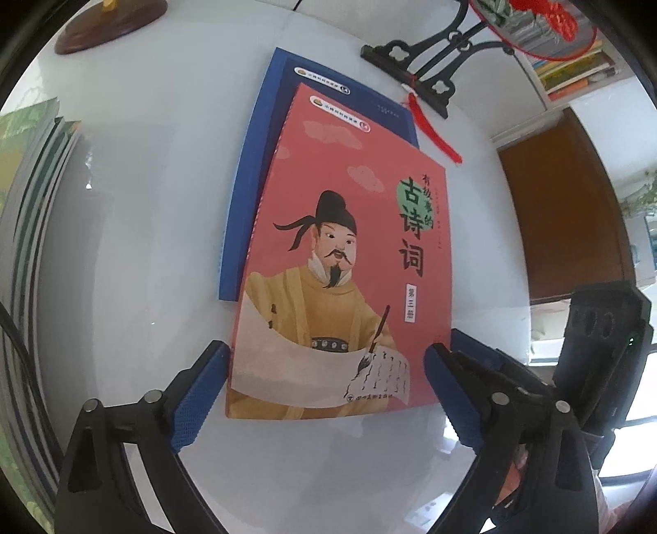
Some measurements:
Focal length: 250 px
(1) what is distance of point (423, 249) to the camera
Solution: 0.188 m
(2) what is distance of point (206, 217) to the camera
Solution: 0.120 m
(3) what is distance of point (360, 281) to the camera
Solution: 0.154 m
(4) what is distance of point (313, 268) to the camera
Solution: 0.140 m
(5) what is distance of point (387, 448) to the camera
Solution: 0.152 m
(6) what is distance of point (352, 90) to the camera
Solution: 0.194 m
